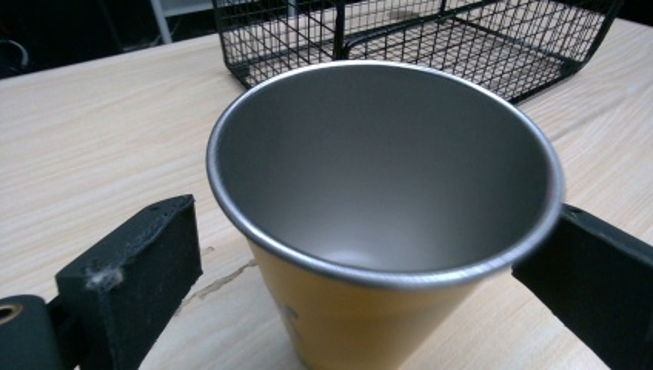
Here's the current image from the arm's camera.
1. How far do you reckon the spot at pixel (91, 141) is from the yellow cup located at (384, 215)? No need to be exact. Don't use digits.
two hundred fifty-three millimetres
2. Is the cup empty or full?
The cup looks empty.
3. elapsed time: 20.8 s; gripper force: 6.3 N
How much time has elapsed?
20.8 s have elapsed.
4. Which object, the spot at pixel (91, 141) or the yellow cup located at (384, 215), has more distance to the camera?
the spot at pixel (91, 141)
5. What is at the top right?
It is a black wire mesh basket.
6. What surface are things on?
They are on a light wood-grain tabletop.
